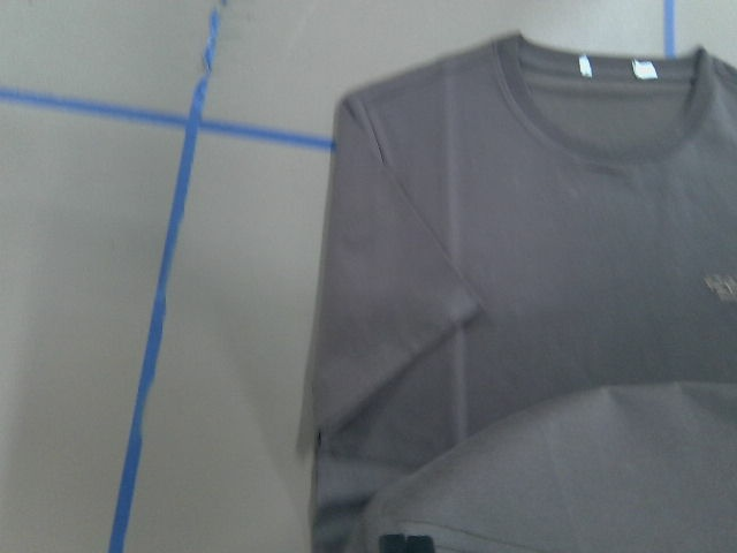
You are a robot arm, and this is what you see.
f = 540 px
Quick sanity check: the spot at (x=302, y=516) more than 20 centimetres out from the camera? yes
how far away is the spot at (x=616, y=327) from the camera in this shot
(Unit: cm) approx. 43.0 centimetres
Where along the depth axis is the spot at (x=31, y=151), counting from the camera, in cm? approx. 40.8 centimetres
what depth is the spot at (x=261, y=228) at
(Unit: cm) approx. 41.6 centimetres
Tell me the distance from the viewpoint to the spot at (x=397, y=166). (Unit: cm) approx. 43.5 centimetres
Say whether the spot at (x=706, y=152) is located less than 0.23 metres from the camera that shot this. no
